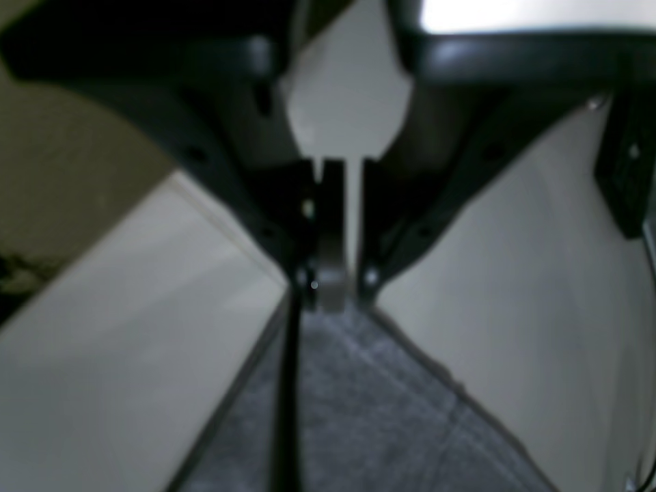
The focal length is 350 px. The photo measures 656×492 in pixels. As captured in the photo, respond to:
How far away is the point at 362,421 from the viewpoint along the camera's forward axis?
0.20 meters

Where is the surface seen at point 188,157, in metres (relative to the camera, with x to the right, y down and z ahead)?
(-0.025, -0.016, 0.065)

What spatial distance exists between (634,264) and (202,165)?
695 mm

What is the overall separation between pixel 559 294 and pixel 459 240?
0.19 meters

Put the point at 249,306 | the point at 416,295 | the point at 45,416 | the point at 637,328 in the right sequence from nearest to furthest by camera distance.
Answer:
1. the point at 45,416
2. the point at 249,306
3. the point at 416,295
4. the point at 637,328

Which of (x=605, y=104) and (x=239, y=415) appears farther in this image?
(x=605, y=104)

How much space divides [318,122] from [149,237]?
110 mm

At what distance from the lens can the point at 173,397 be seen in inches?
5.84

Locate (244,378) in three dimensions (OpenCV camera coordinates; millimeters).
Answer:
(-39, 61, 166)

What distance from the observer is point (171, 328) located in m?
0.15

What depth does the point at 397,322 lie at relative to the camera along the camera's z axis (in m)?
0.23

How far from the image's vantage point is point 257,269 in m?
0.18

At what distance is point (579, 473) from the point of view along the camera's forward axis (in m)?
0.37

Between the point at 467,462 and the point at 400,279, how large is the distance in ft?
0.47

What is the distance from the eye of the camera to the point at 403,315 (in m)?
0.23

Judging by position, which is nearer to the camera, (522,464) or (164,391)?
(164,391)

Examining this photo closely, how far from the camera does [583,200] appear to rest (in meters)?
0.44

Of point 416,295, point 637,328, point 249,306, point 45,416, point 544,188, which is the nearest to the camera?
point 45,416

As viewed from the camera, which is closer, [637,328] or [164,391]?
[164,391]

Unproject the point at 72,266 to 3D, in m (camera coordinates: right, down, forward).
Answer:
(-0.091, 0.007, 0.136)

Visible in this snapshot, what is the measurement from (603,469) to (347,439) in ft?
1.34

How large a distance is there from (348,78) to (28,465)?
22.7 centimetres

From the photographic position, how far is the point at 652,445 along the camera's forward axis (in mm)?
542
